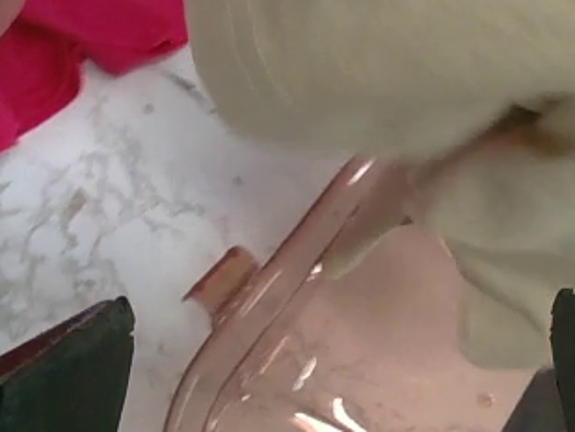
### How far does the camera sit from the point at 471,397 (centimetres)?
46 centimetres

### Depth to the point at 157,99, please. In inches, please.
20 inches

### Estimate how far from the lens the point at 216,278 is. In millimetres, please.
336 millimetres

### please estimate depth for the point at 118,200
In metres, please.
0.47 metres

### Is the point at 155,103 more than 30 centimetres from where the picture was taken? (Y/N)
Y

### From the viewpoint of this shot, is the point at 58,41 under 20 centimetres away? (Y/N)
N

